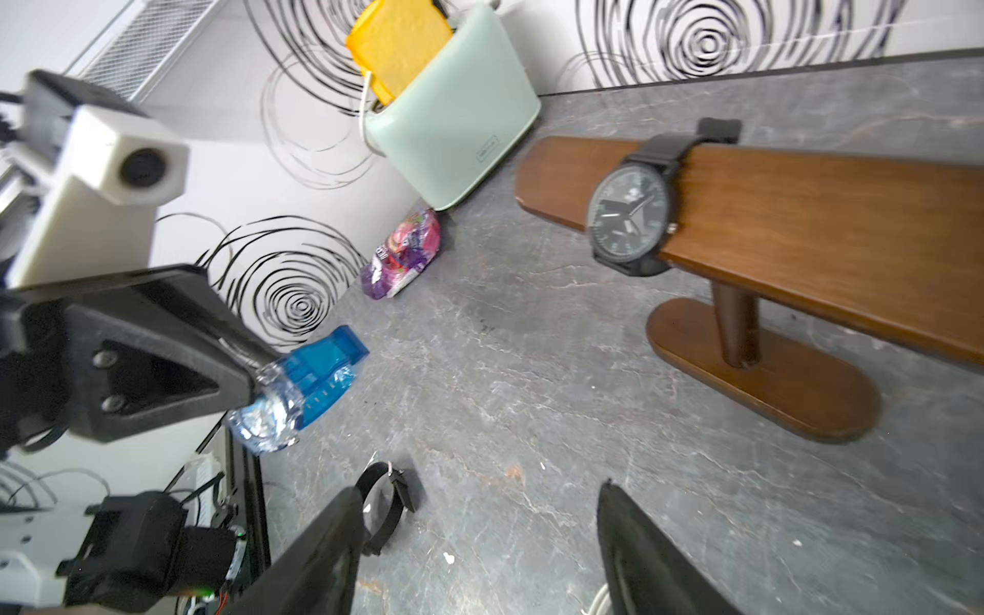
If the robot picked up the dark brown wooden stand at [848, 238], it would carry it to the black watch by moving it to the left in the frame.
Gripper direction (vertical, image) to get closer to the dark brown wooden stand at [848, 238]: up.
